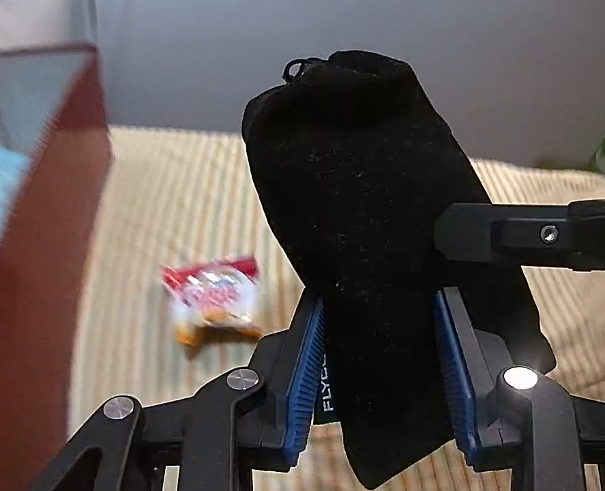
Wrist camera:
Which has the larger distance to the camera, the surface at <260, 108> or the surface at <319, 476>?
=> the surface at <319, 476>
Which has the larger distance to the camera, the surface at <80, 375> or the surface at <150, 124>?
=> the surface at <150, 124>
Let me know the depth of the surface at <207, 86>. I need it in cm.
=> 67.8 centimetres
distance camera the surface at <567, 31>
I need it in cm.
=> 58.9 centimetres
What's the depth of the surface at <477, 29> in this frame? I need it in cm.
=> 59.9 centimetres
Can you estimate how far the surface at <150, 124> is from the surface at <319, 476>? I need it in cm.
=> 69.8 centimetres
